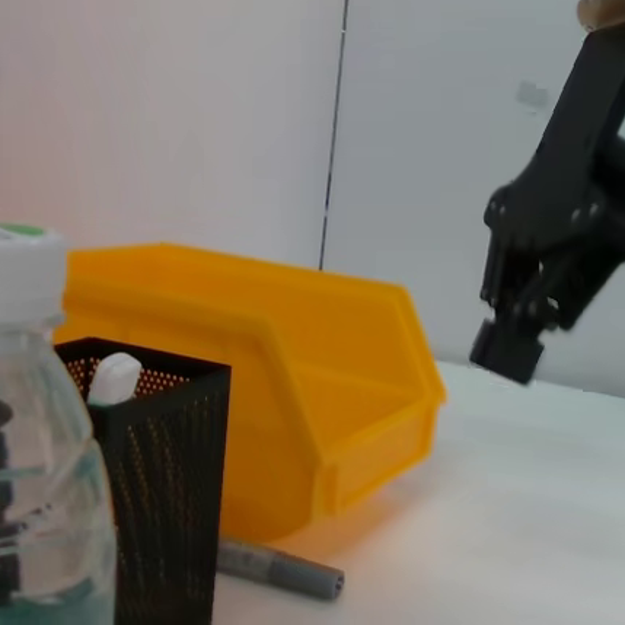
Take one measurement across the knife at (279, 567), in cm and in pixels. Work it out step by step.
True span ≈ 1.6 cm
Endpoints: (274, 588), (284, 553)
Apparent span = √((284 − 274)² + (588 − 553)²) = 36 px
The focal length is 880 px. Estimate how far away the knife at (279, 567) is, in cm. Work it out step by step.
Distance from the camera = focal length × true span ÷ apparent span = 880 × 1.6 ÷ 36 = 39.1 cm
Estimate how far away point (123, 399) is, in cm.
29.7
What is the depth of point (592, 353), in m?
0.830
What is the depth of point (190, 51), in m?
0.674
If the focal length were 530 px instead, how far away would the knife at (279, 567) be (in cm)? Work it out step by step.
Distance from the camera = focal length × true span ÷ apparent span = 530 × 1.6 ÷ 36 = 23.6 cm
